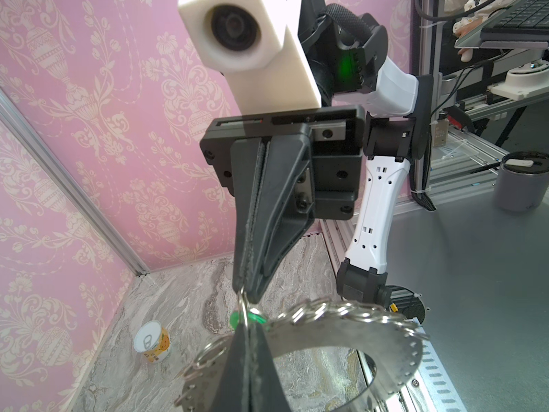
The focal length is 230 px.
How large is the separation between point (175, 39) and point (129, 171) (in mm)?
380

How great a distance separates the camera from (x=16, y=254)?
51.2 cm

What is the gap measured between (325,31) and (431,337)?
52.5 centimetres

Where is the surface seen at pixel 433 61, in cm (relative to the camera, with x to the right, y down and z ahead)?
(33.4, -28.9, 52.7)

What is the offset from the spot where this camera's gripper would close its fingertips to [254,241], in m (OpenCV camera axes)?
(0.001, -0.033, 0.016)

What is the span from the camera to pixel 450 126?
0.94 meters

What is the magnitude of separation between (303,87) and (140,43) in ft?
1.87

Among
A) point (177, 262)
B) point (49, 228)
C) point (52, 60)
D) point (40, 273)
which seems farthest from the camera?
point (177, 262)

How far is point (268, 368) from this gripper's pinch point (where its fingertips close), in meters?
0.03

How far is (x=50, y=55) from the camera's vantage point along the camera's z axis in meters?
0.49

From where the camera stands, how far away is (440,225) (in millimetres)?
651

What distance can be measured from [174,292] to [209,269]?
13.1 cm

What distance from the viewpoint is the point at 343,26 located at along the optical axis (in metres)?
0.20

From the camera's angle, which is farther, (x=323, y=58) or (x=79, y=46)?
(x=79, y=46)

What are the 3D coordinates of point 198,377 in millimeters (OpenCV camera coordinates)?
(-35, 74, 105)

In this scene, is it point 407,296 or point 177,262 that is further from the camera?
point 177,262

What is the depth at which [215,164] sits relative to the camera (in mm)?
161

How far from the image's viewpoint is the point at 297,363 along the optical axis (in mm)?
493

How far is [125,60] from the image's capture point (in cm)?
51.1

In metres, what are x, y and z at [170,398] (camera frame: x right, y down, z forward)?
(-0.234, 0.402, 0.500)

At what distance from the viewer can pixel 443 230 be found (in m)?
0.64

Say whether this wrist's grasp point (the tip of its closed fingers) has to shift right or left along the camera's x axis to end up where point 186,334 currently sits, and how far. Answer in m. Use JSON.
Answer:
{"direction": "left", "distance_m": 0.230}

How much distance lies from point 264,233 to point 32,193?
0.81 m

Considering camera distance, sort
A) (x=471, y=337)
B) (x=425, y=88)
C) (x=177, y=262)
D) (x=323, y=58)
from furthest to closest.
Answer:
(x=177, y=262), (x=471, y=337), (x=425, y=88), (x=323, y=58)

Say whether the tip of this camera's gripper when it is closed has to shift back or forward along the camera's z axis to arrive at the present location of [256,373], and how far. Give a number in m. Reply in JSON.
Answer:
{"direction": "back", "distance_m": 0.026}

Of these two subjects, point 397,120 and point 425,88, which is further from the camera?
point 397,120

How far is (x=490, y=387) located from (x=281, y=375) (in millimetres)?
338
